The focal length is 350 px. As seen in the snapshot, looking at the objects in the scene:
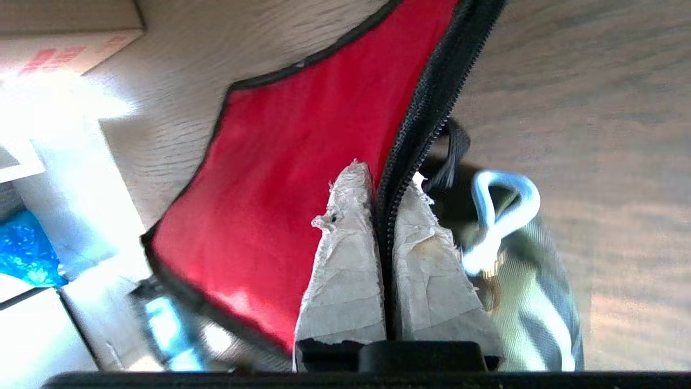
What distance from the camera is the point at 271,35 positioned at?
0.33m

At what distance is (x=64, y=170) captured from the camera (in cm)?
92.7

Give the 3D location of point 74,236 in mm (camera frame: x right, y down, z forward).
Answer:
(-915, 135, 1164)

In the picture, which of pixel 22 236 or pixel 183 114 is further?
pixel 22 236

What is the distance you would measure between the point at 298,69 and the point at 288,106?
35 millimetres

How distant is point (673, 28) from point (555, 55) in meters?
0.05

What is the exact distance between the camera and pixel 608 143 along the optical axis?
0.21 meters

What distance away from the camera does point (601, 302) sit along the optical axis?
0.800ft

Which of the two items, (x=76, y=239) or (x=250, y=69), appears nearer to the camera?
(x=250, y=69)

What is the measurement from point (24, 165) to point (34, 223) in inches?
46.71

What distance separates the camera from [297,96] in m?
0.33

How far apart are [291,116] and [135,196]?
0.53 m

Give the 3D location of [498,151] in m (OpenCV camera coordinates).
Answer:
(0.107, -0.032, 0.246)

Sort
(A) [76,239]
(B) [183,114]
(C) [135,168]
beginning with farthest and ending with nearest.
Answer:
1. (A) [76,239]
2. (C) [135,168]
3. (B) [183,114]

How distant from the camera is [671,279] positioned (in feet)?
0.70

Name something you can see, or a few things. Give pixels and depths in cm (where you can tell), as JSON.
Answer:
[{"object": "camouflage bag", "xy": [303, 178]}, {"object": "white clip", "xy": [505, 210], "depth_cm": 24.3}]

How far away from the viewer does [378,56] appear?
10.53 inches

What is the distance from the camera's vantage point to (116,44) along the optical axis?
18.68 inches
